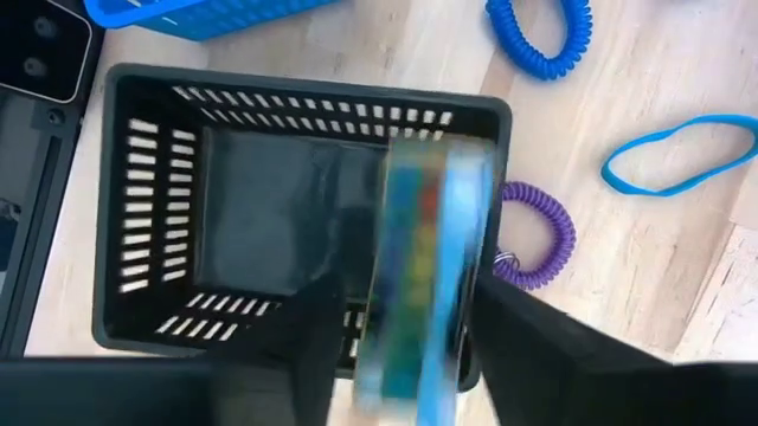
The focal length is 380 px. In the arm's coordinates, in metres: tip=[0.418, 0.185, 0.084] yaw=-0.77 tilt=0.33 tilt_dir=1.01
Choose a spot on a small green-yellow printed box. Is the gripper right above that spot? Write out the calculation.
Small green-yellow printed box: at (421, 266)
Going straight down, the gripper lands at: (413, 279)
Error right in the image ≈ 0.001 m
Error up in the image ≈ 0.008 m
Image right, in the arm's axes = (cos(yaw), sin(yaw)) = (cos(-0.77), sin(-0.77)) = (0.718, -0.696)
Image up, in the arm's axes = (-sin(yaw), cos(yaw)) = (0.696, 0.718)
Move = error right × image right + error up × image up = 0.001 × (0.718, -0.696) + 0.008 × (0.696, 0.718) = (0.006, 0.005) m
New position = tip + move = (0.418, 0.185) + (0.006, 0.005) = (0.424, 0.190) m
Length of the move = √(0.006² + 0.005²) = 0.008 m
Lined up (within 0.02 m)? 0.008 < 0.02, so yes
